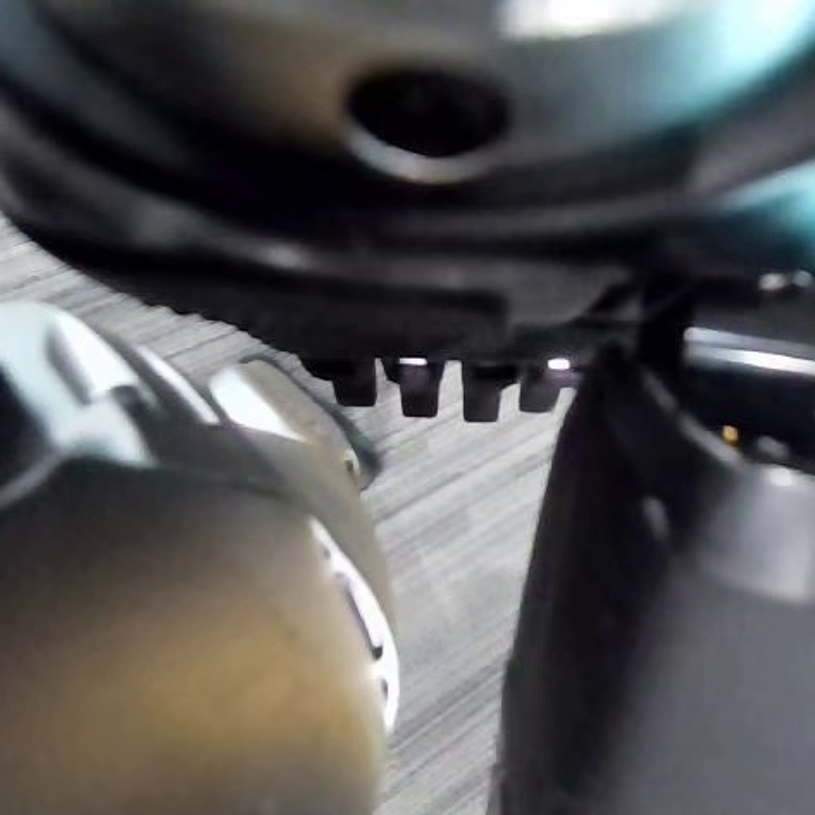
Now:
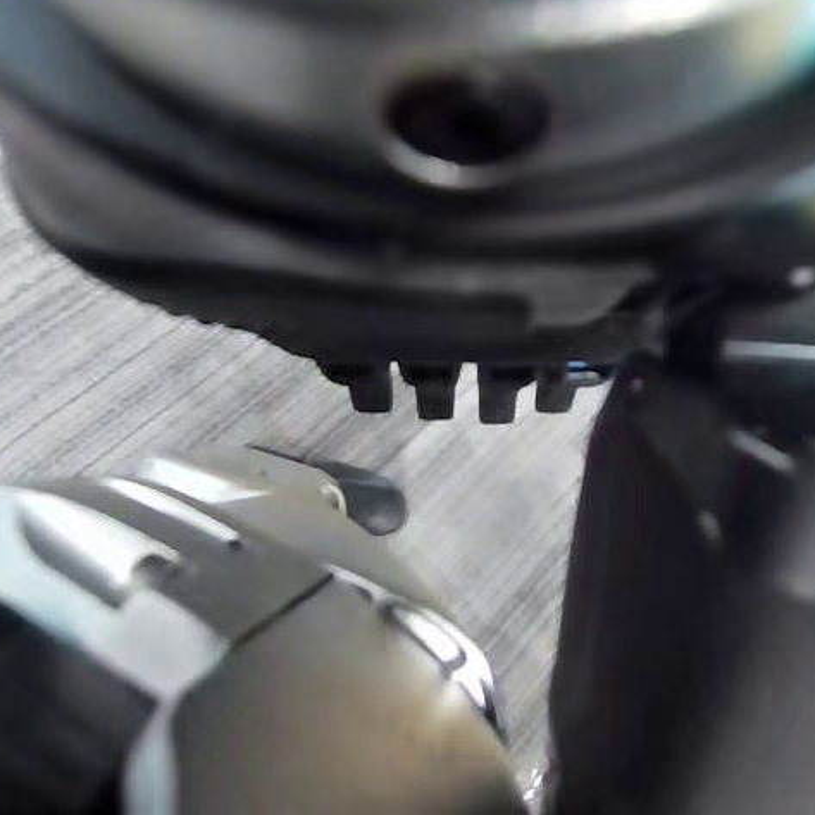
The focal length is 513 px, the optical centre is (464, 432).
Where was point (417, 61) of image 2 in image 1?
moved
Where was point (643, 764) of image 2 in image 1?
on the gripper
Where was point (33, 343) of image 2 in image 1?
[80, 308]
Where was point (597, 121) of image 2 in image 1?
moved
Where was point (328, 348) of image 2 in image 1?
on the gripper
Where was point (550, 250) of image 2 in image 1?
on the gripper
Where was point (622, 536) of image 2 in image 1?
on the gripper
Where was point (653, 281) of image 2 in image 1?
on the gripper
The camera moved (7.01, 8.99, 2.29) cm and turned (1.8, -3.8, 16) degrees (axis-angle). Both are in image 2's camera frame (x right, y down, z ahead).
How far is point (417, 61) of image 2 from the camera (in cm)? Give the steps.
Same point in image 1: it moved, so can't triangulate
Estimated depth ~ 3.8 cm
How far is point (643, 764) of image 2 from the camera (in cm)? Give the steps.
Same point in image 1: it moves with the camera, so can't triangulate
Estimated depth ~ 5.5 cm
